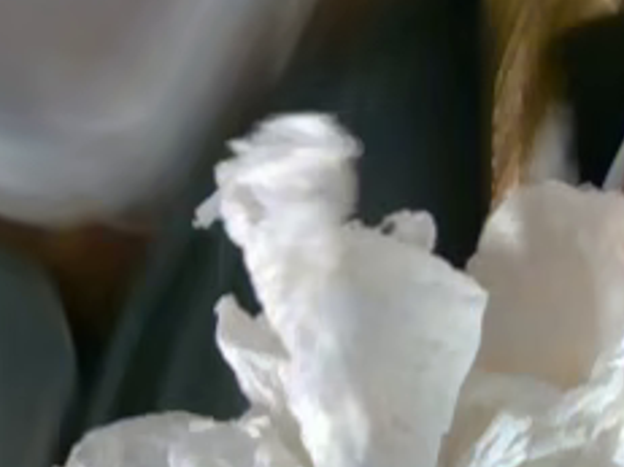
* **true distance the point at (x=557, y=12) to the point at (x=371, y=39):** 5cm
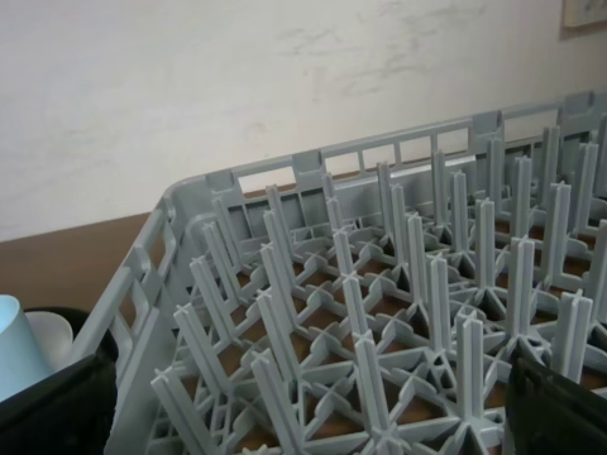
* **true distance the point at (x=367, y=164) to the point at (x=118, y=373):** 44cm
